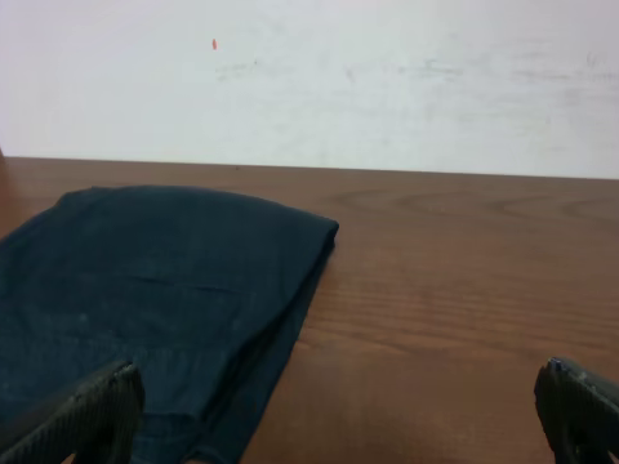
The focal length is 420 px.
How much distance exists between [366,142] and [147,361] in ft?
1.357

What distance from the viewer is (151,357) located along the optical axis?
0.885 ft

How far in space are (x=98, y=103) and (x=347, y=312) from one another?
1.557 feet

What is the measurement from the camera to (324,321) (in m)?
0.342

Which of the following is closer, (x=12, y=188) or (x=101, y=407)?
(x=101, y=407)

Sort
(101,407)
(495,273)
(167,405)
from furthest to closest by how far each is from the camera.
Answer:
(495,273), (167,405), (101,407)

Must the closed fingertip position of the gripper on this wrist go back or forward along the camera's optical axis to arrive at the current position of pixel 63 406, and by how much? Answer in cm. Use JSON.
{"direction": "back", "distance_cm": 2.2}

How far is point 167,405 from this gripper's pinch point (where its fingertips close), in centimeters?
18.5

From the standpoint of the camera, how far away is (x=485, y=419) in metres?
0.260

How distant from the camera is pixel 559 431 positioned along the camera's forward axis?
0.083m

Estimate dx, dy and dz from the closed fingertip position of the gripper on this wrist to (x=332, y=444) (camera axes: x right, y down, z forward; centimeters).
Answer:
(0.7, 9.5, 15.8)

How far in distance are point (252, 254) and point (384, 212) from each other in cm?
20.5

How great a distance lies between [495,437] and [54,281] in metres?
0.324

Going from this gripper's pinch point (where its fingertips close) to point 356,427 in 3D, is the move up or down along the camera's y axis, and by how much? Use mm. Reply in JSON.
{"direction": "down", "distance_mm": 89}

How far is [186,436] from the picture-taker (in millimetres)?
245

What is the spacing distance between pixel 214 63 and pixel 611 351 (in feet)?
1.738

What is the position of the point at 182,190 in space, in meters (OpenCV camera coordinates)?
(-0.124, -0.042, 0.426)

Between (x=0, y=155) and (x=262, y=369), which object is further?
(x=0, y=155)

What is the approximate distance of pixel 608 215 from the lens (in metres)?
0.478

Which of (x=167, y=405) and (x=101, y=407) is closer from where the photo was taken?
(x=101, y=407)

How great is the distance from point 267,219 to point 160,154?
1.041 ft

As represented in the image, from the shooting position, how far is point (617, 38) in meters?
0.473

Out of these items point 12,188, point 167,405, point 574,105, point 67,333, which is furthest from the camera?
point 12,188

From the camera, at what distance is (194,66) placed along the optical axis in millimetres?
553

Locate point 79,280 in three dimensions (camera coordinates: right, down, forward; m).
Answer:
(-0.170, 0.036, 0.323)

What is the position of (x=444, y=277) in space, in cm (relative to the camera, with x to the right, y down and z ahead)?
(12.8, 4.3, 38.6)

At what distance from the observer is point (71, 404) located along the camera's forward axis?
0.074 m
